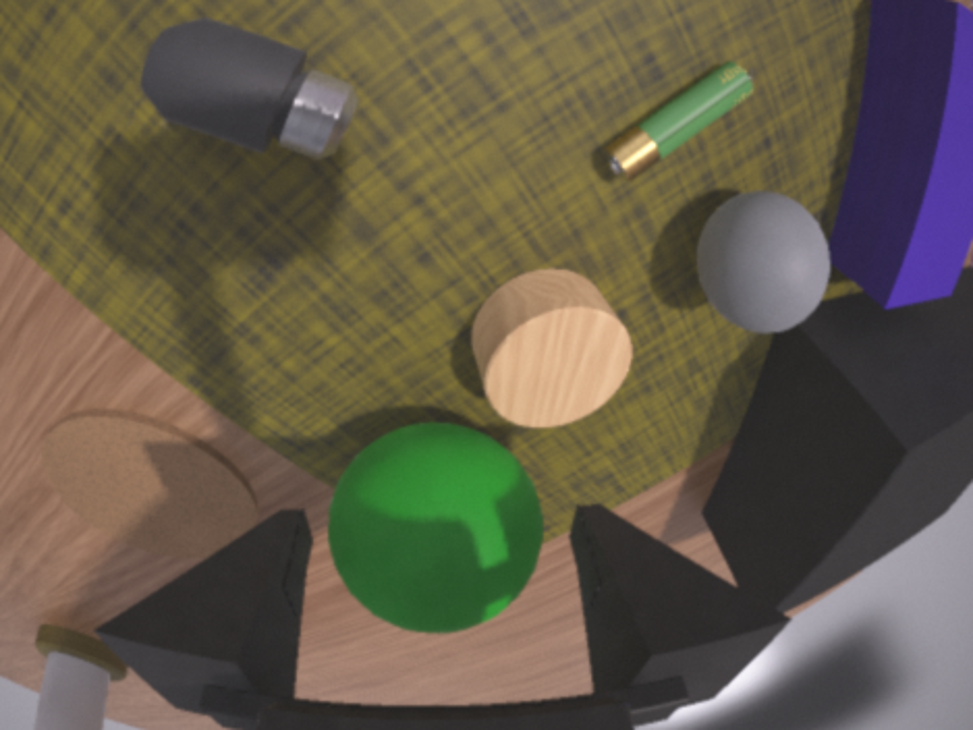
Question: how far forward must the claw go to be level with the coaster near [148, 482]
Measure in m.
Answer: 0.035 m

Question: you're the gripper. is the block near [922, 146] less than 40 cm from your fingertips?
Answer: Yes

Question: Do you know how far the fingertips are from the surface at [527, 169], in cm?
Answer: 9.3 cm

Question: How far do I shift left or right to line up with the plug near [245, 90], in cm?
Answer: 3.5 cm left

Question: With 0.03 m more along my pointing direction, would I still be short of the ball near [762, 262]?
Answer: No

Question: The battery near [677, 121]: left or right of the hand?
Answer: Right

